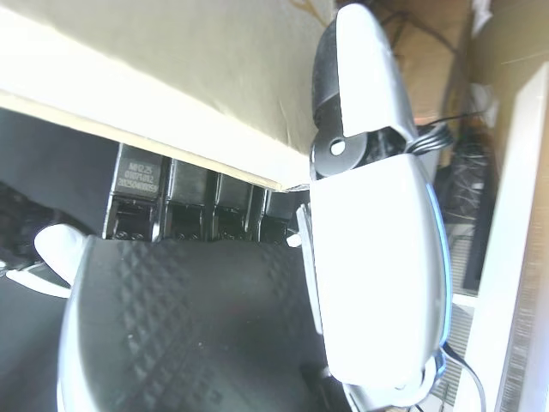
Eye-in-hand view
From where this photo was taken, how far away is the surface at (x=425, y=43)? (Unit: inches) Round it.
Approximately 23 in.
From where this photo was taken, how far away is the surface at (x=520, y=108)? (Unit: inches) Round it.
Approximately 24 in.
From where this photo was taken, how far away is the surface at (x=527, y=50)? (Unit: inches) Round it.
Approximately 22 in.
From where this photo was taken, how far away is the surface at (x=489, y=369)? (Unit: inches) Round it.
Approximately 17 in.
